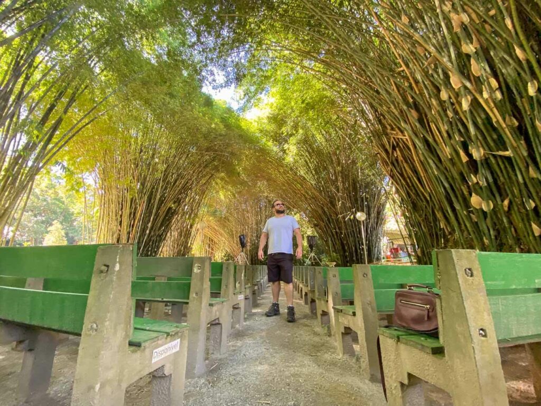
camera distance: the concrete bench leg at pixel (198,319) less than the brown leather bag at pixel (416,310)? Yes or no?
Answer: no
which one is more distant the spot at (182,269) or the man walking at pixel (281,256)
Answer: the man walking at pixel (281,256)
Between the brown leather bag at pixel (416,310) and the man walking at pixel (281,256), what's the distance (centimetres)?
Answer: 287.7 cm
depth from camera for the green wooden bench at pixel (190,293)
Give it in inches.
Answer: 90.5 in
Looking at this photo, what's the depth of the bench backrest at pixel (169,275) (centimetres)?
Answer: 242.8 cm
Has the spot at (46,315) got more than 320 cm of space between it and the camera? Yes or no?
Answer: no
